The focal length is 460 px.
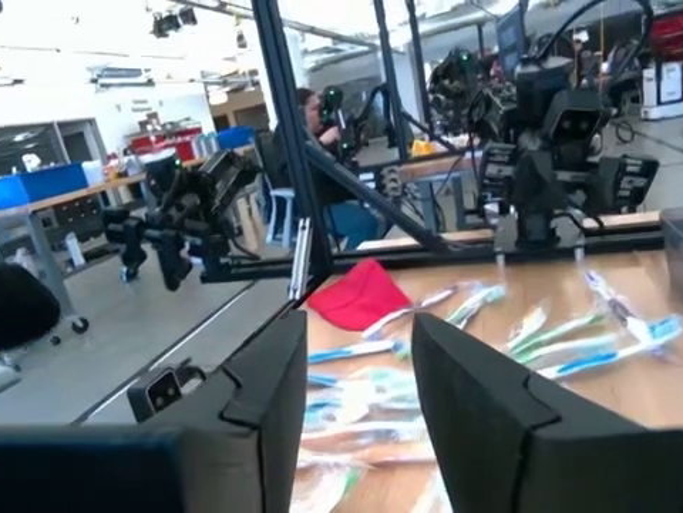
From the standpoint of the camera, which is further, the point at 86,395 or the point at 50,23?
the point at 50,23

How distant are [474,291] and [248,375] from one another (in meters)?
0.60

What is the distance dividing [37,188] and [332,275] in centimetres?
276.7

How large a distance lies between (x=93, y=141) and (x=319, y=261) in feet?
16.31

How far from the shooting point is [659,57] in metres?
5.22

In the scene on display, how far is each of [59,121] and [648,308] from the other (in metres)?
5.46

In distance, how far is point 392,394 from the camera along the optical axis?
42.5 centimetres

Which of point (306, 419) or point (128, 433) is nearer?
point (128, 433)

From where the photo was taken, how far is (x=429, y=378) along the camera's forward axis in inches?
3.75

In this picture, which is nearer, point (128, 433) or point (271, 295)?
point (128, 433)

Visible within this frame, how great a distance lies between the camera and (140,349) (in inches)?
106.99

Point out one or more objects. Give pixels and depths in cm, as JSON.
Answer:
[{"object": "table", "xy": [551, 413], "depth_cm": 6.4}]

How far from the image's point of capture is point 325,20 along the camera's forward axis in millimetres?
4494

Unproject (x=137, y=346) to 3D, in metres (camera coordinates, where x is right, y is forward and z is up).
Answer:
(-1.253, 2.776, -0.554)

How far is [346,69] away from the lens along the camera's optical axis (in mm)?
4634

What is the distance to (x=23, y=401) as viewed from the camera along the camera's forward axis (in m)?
2.40

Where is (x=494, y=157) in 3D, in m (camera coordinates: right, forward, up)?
(0.176, 0.540, 0.114)

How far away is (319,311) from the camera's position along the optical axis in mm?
679
